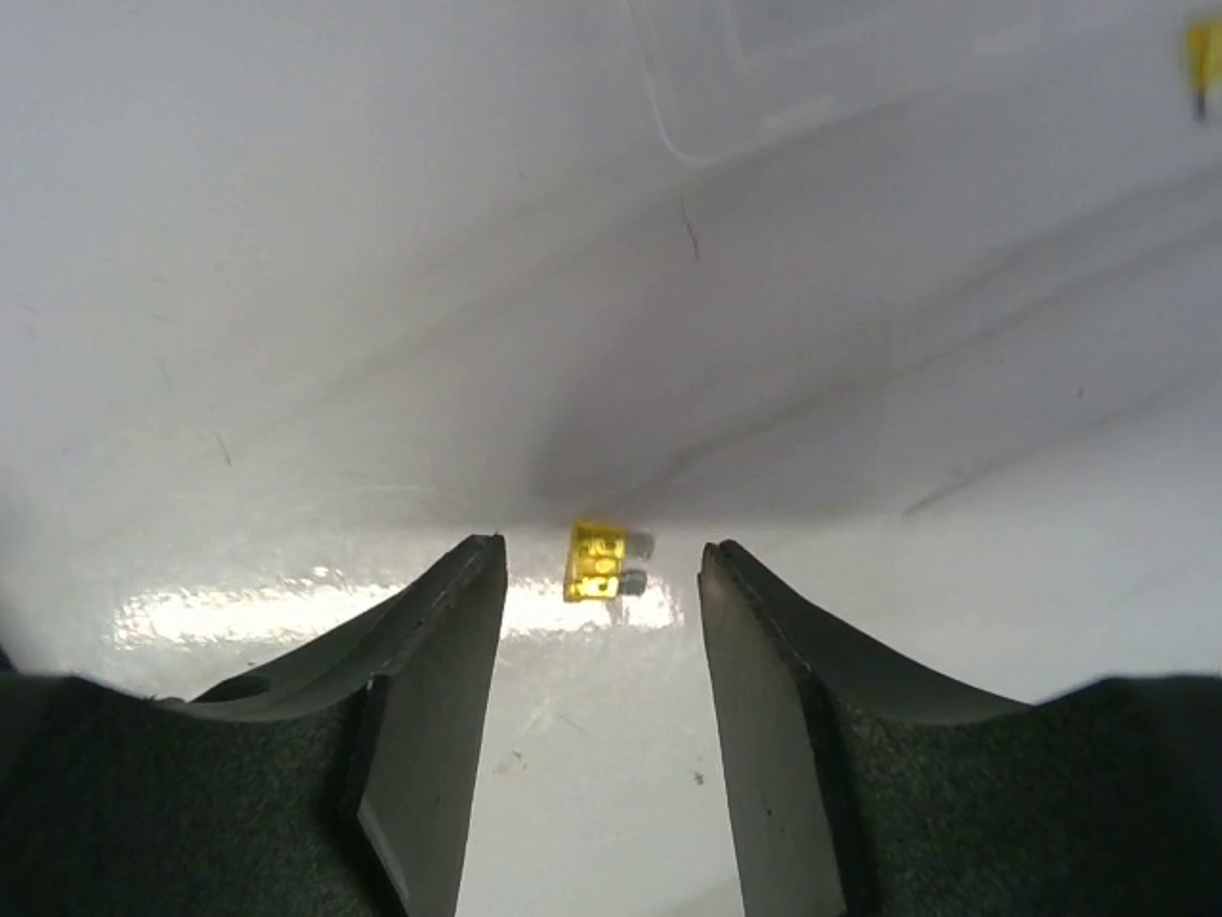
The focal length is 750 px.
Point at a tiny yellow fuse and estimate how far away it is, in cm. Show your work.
Location: (600, 545)
Opposite edges: (602, 598), (613, 526)
Span in the image = sqrt((613 - 602)^2 + (598 - 526)^2) = 73 px
True span ≈ 1.7 cm
Distance = focal length * true span / span in the image = 750 * 1.7 / 73 = 17.5 cm
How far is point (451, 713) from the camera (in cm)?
10.3
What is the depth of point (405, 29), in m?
0.138
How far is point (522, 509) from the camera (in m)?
0.167
